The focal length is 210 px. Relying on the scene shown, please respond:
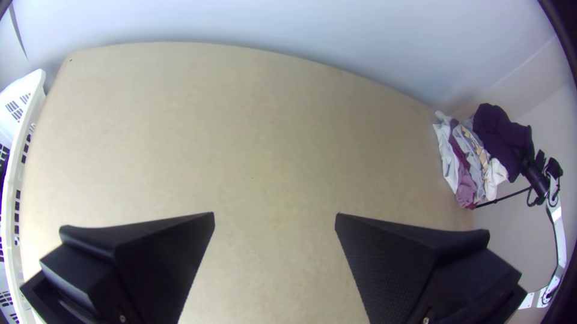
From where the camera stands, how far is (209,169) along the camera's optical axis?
255 mm

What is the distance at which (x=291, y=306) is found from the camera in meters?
0.228

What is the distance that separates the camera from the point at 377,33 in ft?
1.354

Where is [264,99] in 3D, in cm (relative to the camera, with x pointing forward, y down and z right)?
(31.9, -10.6, -1.5)

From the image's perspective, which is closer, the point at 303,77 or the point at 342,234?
the point at 342,234

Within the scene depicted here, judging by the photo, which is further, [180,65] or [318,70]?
[318,70]

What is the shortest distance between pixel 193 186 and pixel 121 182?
0.324ft

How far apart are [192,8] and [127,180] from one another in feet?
1.245

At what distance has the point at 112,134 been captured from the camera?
0.221m

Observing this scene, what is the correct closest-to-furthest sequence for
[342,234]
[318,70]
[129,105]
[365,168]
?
[342,234], [129,105], [365,168], [318,70]

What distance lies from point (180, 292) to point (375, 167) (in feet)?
1.213

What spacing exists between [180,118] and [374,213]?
0.344 meters

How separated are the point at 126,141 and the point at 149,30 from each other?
33.3 cm

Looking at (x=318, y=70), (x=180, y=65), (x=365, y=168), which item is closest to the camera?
(x=180, y=65)

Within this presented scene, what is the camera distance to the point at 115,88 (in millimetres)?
239

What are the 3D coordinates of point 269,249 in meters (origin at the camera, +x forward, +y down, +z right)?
(0.247, 0.105, -0.005)

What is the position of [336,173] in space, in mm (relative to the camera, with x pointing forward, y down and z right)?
(319, 11, 99)

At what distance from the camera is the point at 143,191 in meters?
0.218

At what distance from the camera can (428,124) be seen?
1.668 ft

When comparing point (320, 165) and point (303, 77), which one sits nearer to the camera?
point (320, 165)

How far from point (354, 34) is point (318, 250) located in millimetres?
504

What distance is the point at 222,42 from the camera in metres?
0.435

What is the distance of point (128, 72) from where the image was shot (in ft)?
0.837
